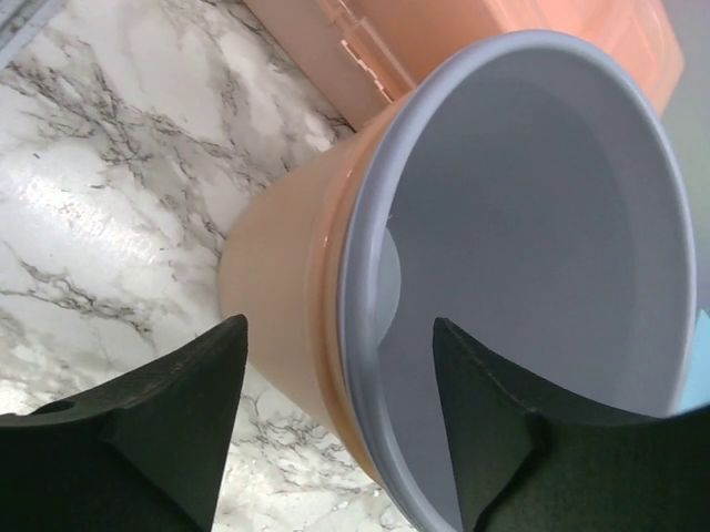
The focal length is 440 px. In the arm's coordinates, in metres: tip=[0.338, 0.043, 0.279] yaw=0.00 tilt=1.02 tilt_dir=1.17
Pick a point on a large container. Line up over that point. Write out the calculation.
Large container: at (508, 204)
Spot straight below the gripper: (339, 326)
Gap right in the picture ≈ 0.193 m
Gap up in the picture ≈ 0.072 m
Picture right, in the arm's axes = (cos(yaw), sin(yaw)) = (cos(0.00), sin(0.00)) = (1.000, 0.000)
Picture up, in the arm's axes = (-sin(yaw), cos(yaw)) = (0.000, 1.000)
Move = gap right · picture right + gap up · picture up = 0.193 · (1.000, 0.000) + 0.072 · (0.000, 1.000) = (0.193, 0.072) m
Goal = tip + move = (0.338, 0.043) + (0.193, 0.072) = (0.531, 0.115) m
Length of the move = √(0.193² + 0.072²) = 0.206 m
Lined up to begin with (within 0.02 m)? 0.206 ≥ 0.02, so no
